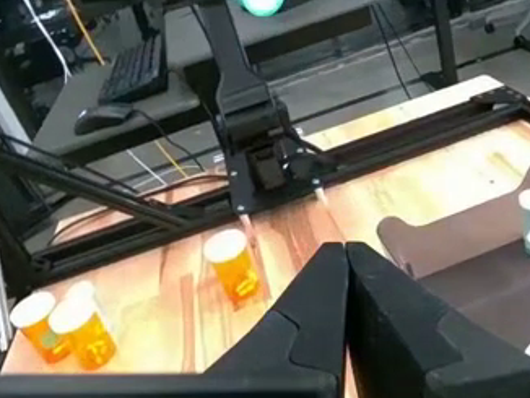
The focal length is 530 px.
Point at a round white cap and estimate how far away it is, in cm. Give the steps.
Pixel: (31, 311)
Edges: (10, 320), (54, 298)
Apparent span = √((54 - 10)² + (320 - 298)²) = 49 px
Actual span ≈ 4.8 cm
Depth = focal length × actual span / apparent span = 530 × 4.8 / 49 = 51.9 cm
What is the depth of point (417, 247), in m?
0.498
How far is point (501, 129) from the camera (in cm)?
73.2
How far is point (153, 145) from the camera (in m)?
1.035
